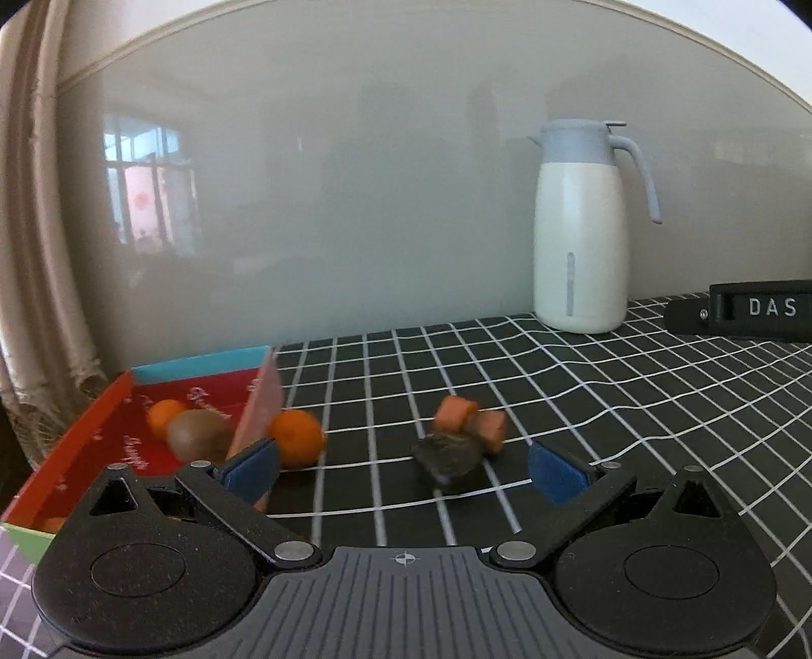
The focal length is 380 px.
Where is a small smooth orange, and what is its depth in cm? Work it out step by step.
Position in the image: (297, 433)
Endpoints: (283, 410), (312, 465)
Size in pixels = sqrt((312 - 283)^2 + (465 - 410)^2) = 62 px
True size: about 4.5 cm
Depth = focal length * true size / size in pixels = 380 * 4.5 / 62 = 27.6 cm
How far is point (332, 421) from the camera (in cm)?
32.6
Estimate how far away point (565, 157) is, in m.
0.38
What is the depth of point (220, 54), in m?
0.38
